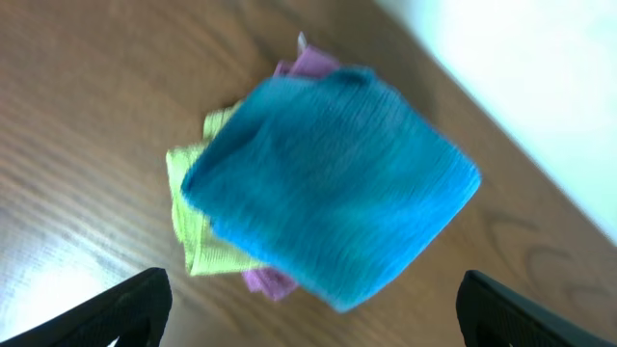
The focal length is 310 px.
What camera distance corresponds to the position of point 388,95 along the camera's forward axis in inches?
8.09

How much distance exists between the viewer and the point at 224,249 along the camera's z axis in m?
0.22

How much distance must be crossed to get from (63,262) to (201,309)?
0.12 meters

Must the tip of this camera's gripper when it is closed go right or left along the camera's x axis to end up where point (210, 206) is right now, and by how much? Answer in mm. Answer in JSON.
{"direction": "left", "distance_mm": 48}

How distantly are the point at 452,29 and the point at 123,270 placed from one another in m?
0.40

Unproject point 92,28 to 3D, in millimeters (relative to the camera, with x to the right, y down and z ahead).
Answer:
(-171, -114, 242)

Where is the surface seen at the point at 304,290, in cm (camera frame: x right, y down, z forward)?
(-0.7, 11.6, 31.3)

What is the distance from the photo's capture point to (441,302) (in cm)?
37.4

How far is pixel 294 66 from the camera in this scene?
227 mm

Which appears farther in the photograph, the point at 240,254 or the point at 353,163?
the point at 240,254

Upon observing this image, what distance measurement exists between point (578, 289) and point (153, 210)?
58.5 centimetres

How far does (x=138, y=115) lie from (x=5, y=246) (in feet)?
0.45

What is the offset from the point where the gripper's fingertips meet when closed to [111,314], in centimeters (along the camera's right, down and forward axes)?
(-4.4, -0.2, -2.5)

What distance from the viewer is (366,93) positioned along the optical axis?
19.8cm

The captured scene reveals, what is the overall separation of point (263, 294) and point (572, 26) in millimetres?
375

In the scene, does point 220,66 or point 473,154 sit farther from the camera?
point 473,154

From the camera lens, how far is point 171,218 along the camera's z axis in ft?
0.88

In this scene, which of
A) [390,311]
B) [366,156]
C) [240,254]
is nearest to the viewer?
[366,156]

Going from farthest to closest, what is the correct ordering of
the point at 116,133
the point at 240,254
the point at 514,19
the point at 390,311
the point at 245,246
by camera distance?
the point at 390,311 > the point at 514,19 > the point at 116,133 > the point at 240,254 > the point at 245,246

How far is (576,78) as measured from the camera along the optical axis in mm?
317

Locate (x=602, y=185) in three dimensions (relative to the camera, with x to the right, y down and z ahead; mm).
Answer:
(398, 16, 423)

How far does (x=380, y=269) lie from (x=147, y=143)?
0.691ft

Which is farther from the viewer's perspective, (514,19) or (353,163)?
(514,19)

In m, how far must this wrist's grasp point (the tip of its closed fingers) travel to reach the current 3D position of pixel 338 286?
0.12

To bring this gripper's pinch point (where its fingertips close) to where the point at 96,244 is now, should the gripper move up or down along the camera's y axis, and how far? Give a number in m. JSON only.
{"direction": "down", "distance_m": 0.023}

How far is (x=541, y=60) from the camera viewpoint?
0.32 meters

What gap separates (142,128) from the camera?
0.26 meters
